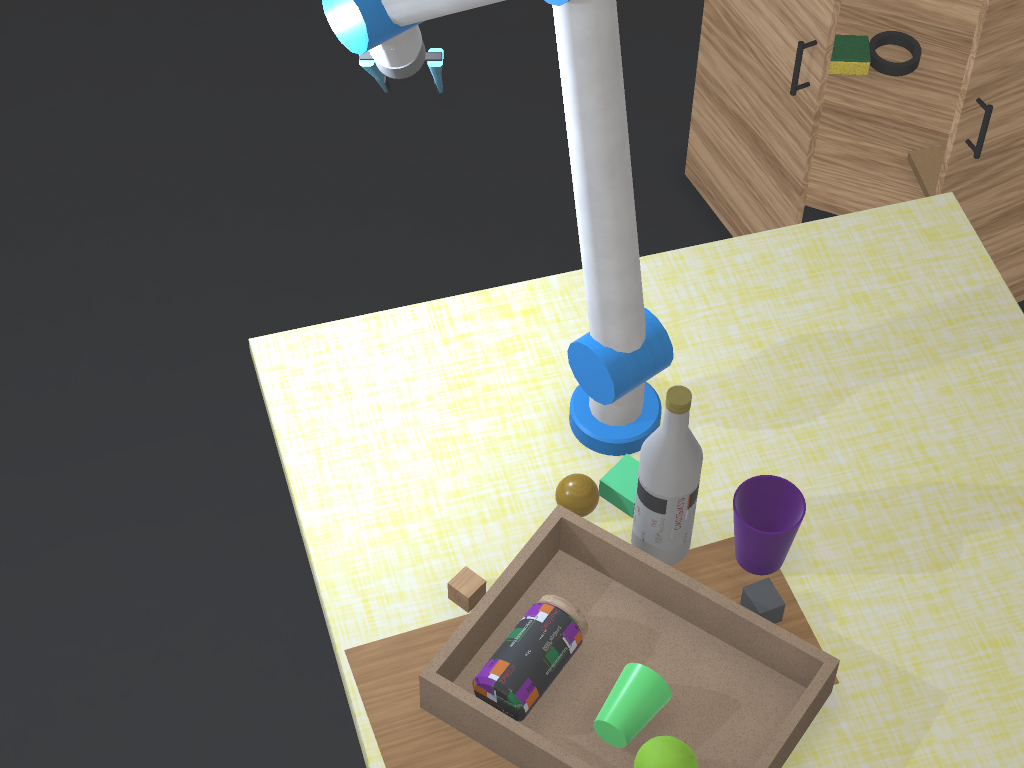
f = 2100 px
Depth of the cup at x=766, y=522 from the viewer?
a. 5.5 m
b. 2.7 m
c. 11.2 m
b
For pixel x=304, y=614 and the jar at x=531, y=657, whose distance to the camera is larger?
a. the jar at x=531, y=657
b. pixel x=304, y=614
b
Does the block at x=621, y=485 fall at a range of less than 5 m from the camera?
a. No
b. Yes
b
Which has the larger distance to the camera, pixel x=578, y=514 or pixel x=2, y=558?
a. pixel x=2, y=558
b. pixel x=578, y=514
a
